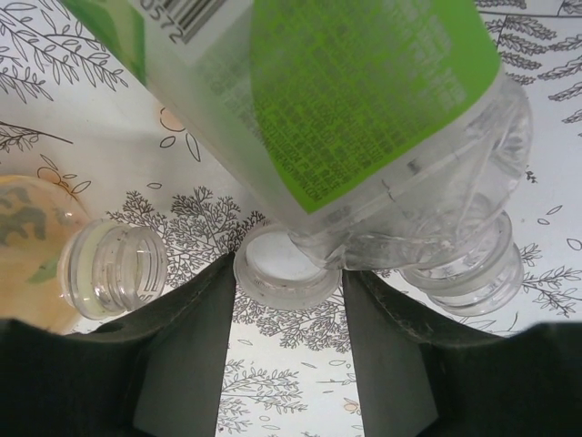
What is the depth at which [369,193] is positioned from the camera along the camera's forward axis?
2.64 inches

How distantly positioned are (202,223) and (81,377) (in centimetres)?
9.9

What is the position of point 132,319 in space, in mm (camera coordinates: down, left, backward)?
(23, 36, -80)

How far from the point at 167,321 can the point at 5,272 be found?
0.121m

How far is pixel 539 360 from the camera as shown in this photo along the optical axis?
3.5 centimetres

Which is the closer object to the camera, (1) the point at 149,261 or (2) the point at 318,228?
(2) the point at 318,228

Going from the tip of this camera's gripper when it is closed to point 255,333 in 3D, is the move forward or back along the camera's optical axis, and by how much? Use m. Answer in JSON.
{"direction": "forward", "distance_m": 0.029}

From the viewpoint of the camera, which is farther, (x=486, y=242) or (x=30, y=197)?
(x=30, y=197)

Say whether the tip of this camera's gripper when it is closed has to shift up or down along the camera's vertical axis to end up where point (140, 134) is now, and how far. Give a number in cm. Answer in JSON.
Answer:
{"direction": "up", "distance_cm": 4.8}

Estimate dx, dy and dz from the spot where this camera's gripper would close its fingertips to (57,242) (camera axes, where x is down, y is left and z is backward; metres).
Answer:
(-0.008, 0.098, -0.001)

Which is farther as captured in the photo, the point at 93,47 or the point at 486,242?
the point at 93,47

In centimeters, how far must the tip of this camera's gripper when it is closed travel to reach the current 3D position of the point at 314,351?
6.2

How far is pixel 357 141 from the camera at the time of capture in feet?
0.196

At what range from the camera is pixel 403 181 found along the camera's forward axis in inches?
2.58

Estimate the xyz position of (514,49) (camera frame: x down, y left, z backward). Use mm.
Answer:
(-48, -63, -101)

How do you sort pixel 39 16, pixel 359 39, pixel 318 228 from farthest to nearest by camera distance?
pixel 39 16, pixel 318 228, pixel 359 39

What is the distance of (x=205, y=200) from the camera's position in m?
0.137

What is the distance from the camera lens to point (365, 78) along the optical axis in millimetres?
55

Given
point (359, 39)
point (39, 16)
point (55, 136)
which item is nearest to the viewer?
point (359, 39)

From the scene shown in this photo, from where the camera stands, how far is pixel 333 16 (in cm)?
5.1

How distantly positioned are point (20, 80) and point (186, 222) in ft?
0.236

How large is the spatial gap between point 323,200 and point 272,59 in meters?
0.026

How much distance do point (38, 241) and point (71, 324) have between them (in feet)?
0.136

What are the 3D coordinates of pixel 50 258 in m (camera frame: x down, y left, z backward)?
(0.018, 0.104, -0.152)

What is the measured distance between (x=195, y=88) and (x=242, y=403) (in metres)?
0.208

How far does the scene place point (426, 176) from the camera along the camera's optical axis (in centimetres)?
6.6

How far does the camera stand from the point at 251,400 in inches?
8.40
